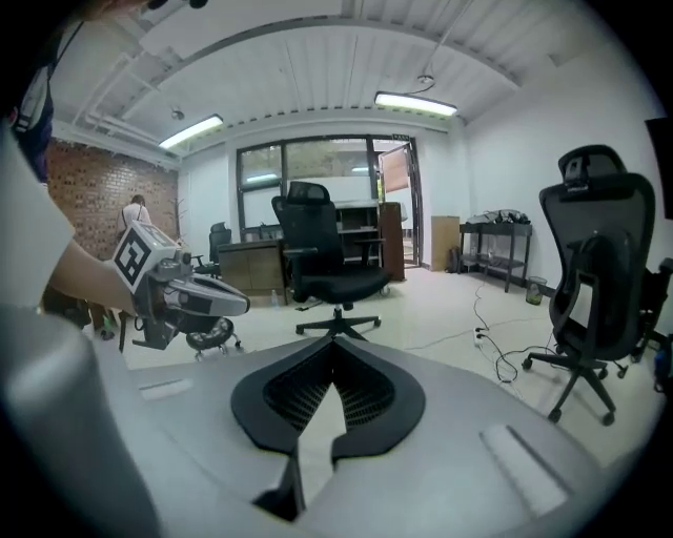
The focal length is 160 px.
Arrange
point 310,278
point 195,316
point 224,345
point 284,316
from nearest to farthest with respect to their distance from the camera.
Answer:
point 195,316 → point 310,278 → point 224,345 → point 284,316

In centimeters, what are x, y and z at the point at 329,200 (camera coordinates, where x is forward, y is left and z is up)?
(122.6, 4.4, 51.1)

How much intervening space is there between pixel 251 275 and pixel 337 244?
1.09 metres

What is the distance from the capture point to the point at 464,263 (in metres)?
2.35

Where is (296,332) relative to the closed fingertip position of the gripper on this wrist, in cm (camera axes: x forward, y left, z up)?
(107.0, 30.1, -49.1)

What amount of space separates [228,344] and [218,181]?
2860mm

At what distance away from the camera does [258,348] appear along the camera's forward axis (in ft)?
3.34

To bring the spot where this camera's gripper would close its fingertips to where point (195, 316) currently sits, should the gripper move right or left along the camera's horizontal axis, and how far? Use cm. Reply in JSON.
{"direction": "left", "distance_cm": 17.4}

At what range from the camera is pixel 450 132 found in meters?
2.12

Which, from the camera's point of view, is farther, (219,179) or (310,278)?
(219,179)

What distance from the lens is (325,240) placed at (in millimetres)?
1163

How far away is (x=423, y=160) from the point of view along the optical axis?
8.056 feet

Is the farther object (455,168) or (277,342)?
(455,168)

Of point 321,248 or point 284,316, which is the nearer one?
point 321,248

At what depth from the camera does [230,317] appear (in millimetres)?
1453

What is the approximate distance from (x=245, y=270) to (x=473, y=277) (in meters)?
3.25

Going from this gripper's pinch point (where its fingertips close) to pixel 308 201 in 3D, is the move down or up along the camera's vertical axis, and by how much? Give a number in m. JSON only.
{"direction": "up", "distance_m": 0.519}

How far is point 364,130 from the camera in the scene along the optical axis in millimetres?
2399

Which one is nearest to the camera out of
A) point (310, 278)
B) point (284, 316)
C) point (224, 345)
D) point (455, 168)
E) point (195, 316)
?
point (195, 316)

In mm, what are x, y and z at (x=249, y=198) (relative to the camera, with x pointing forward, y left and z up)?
(2726, 1645, 1267)

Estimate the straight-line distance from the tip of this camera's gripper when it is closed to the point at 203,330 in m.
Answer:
0.21

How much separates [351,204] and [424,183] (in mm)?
2034

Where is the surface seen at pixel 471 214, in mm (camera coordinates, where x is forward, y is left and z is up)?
(2180, -2352, 842)

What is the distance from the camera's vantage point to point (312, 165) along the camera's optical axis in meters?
2.66

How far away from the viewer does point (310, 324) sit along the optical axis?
112.3cm

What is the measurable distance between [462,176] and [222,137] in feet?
14.49

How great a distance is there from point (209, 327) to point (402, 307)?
1606 mm
